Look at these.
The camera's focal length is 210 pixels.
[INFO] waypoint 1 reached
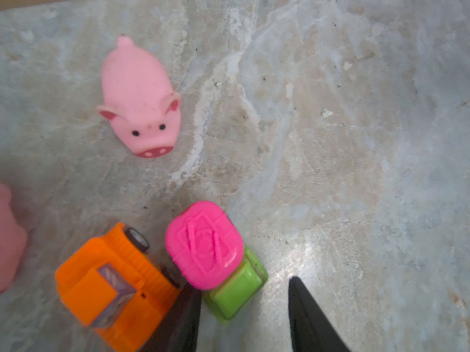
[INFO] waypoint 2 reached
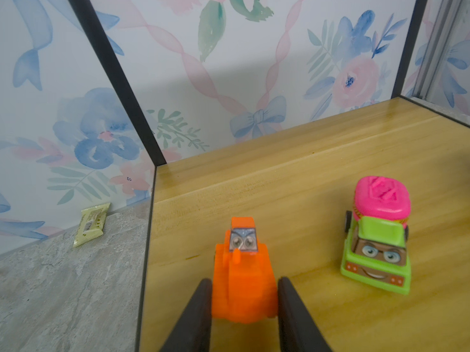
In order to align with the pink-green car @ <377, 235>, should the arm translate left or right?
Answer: right
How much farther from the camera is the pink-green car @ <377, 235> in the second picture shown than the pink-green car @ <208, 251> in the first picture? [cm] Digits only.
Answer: 2.2
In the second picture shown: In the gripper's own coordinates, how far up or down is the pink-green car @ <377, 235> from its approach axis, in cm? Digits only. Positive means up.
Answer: 1.5
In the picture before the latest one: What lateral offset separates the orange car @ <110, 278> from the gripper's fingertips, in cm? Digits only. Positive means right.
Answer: -4.5
